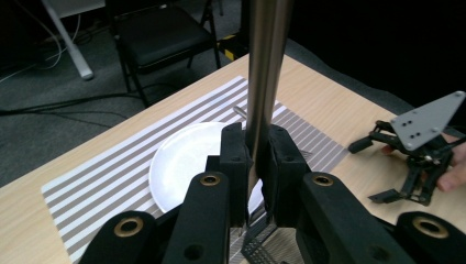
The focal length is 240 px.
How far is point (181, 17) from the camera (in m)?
1.21
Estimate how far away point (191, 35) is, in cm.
109.1
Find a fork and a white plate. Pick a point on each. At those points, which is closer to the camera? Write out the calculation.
Fork: pixel (239, 111), depth ≈ 50.0 cm
White plate: pixel (185, 150), depth ≈ 43.4 cm
Comparison: 43.4 < 50.0
Closer to the camera: white plate
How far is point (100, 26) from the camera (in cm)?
202.3
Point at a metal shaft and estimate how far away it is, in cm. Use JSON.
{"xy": [264, 50], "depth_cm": 6.1}
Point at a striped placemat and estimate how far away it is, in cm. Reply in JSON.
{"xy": [101, 189], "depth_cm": 39.2}
